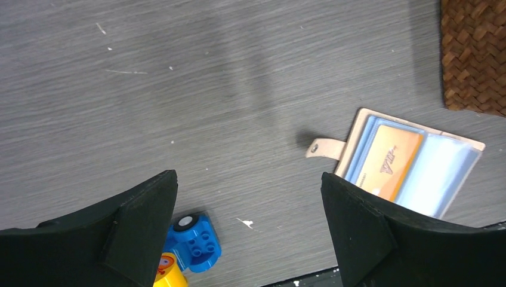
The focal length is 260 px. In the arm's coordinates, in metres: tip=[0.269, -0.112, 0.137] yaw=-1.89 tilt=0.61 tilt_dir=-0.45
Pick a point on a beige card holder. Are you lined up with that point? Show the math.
Beige card holder: pixel (327, 147)
Spot straight below the gripper: (238, 130)
Gap right in the image: about 0.095 m
Gap up in the image: about -0.020 m
Image right, in the arm's axes = (cos(yaw), sin(yaw)) = (cos(-1.89), sin(-1.89)) = (-0.314, -0.949)
Image up, in the arm's axes = (-sin(yaw), cos(yaw)) = (0.949, -0.314)
Move = gap right * image right + gap up * image up = 0.095 * (-0.314, -0.949) + (-0.020) * (0.949, -0.314) = (-0.049, -0.084) m
Target = tip + move = (0.269, -0.112) + (-0.049, -0.084) = (0.220, -0.196) m
Distance to move = sqrt((-0.049)^2 + (-0.084)^2) = 0.097 m
Lined up (within 0.02 m)? 0.097 >= 0.02, so no
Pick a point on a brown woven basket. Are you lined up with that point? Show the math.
Brown woven basket: pixel (473, 18)
Spot straight below the gripper: (238, 130)
Gap right in the image: about 0.198 m
Gap up in the image: about 0.102 m
Image right, in the arm's axes = (cos(yaw), sin(yaw)) = (cos(-1.89), sin(-1.89)) = (-0.314, -0.949)
Image up, in the arm's axes = (-sin(yaw), cos(yaw)) = (0.949, -0.314)
Move = gap right * image right + gap up * image up = 0.198 * (-0.314, -0.949) + 0.102 * (0.949, -0.314) = (0.035, -0.220) m
Target = tip + move = (0.269, -0.112) + (0.035, -0.220) = (0.304, -0.332) m
Distance to move = sqrt(0.035^2 + (-0.220)^2) = 0.223 m
Lined up (within 0.02 m)? 0.223 >= 0.02, so no
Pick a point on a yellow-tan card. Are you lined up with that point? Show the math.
Yellow-tan card: pixel (395, 143)
Spot straight below the gripper: (238, 130)
Gap right in the image: about 0.170 m
Gap up in the image: about -0.015 m
Image right, in the arm's axes = (cos(yaw), sin(yaw)) = (cos(-1.89), sin(-1.89)) = (-0.314, -0.949)
Image up, in the arm's axes = (-sin(yaw), cos(yaw)) = (0.949, -0.314)
Move = gap right * image right + gap up * image up = 0.170 * (-0.314, -0.949) + (-0.015) * (0.949, -0.314) = (-0.068, -0.157) m
Target = tip + move = (0.269, -0.112) + (-0.068, -0.157) = (0.201, -0.269) m
Distance to move = sqrt((-0.068)^2 + (-0.157)^2) = 0.171 m
Lined up (within 0.02 m)? 0.171 >= 0.02, so no
